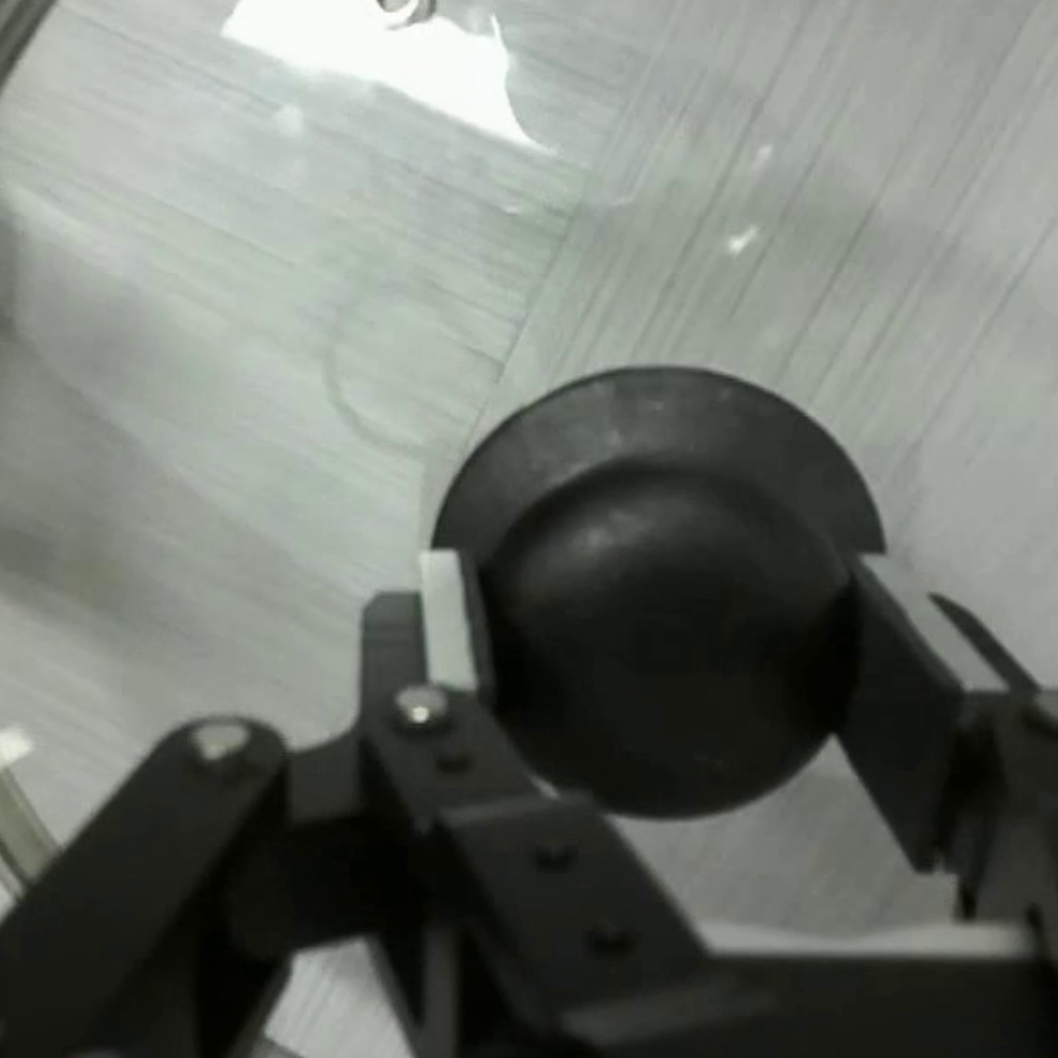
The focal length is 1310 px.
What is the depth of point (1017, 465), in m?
0.254
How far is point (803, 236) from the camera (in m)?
0.251
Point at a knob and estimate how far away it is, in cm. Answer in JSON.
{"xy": [665, 576], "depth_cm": 15.5}
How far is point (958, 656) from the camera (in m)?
0.141
